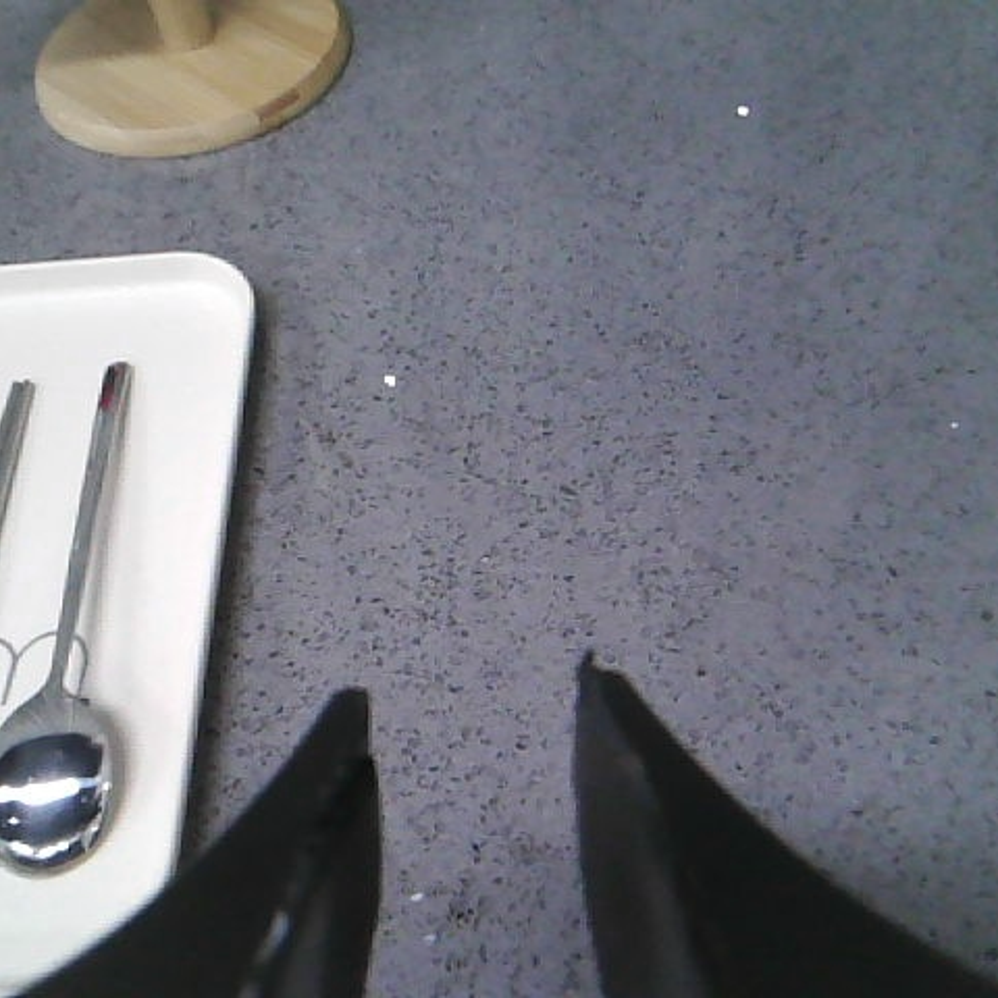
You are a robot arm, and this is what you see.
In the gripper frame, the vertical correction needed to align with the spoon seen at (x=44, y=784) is 11 cm down.
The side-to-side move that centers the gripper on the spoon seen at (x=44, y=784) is 12 cm to the left.
